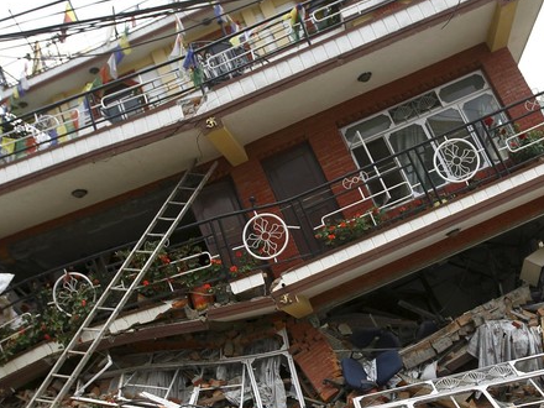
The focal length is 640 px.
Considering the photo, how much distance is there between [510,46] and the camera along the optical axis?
12.0 meters

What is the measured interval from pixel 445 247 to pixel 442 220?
4.57 ft

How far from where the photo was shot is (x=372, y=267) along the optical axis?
1052cm

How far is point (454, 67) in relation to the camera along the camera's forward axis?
11.5 meters

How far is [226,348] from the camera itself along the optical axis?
10.7m

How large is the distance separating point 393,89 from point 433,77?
0.78 metres

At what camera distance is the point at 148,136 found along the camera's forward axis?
10854mm

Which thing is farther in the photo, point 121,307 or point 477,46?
point 477,46

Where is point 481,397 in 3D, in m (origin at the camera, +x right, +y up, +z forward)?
(2.98, -2.76, 8.88)

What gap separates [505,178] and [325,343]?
3.91 metres

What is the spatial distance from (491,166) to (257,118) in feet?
13.4

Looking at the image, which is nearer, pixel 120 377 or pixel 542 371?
pixel 542 371

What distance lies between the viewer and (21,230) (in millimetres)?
12988

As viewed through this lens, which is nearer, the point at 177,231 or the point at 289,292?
the point at 289,292

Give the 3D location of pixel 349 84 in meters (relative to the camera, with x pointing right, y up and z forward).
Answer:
(1.39, 2.14, 11.22)

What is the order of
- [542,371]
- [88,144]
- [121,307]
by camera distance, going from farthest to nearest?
[88,144]
[121,307]
[542,371]

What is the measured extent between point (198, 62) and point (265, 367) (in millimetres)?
5167

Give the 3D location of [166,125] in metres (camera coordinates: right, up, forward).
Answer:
(-1.72, 1.31, 10.79)

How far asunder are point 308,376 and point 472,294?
3973 millimetres

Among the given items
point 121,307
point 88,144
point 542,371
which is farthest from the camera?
point 88,144

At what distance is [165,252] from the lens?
1082 centimetres

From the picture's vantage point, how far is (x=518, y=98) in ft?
36.5

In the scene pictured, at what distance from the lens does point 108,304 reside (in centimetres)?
1091
